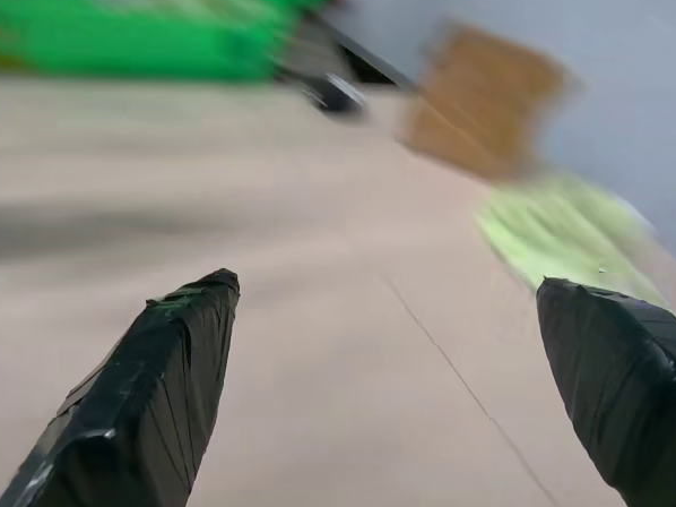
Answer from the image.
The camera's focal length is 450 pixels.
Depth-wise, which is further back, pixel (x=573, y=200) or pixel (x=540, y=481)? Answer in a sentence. In this photo, of pixel (x=573, y=200) and pixel (x=540, y=481), the more distant one is pixel (x=573, y=200).
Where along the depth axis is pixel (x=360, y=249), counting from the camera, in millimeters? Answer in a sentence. Measured from the camera, pixel (x=360, y=249) is 369 mm away.
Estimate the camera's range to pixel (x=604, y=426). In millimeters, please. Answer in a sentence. The distance between the lens and pixel (x=604, y=426) is 74 mm.
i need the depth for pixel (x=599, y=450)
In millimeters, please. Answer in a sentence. The distance between the lens and pixel (x=599, y=450) is 75 mm.
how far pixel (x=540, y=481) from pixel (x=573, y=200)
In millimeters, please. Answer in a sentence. The 3D distance between pixel (x=540, y=481) and pixel (x=573, y=200) comes to 250 mm.
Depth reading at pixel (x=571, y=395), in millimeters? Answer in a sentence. The depth of pixel (x=571, y=395) is 85 mm.
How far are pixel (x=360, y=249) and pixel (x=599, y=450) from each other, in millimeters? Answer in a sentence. The segment joining pixel (x=360, y=249) and pixel (x=599, y=450) has a length of 298 mm.
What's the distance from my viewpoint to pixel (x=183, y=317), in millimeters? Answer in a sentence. Relative to the camera, pixel (x=183, y=317) sits at a depth of 73 mm.
